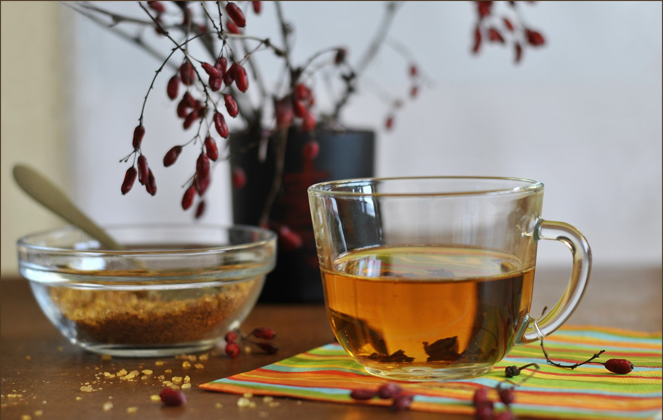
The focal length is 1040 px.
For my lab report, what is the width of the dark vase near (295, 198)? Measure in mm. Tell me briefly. 73 millimeters
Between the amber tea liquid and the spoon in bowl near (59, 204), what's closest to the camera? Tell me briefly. The amber tea liquid is closer to the camera.
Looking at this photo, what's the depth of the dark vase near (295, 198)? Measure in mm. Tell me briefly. It's roughly 541 millimeters from the lens.
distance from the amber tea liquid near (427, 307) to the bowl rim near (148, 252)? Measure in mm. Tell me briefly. About 128 millimeters apart.
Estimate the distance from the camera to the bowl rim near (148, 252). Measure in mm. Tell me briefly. About 434 millimeters from the camera.
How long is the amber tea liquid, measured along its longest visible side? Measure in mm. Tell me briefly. Roughly 74 millimeters at its longest.
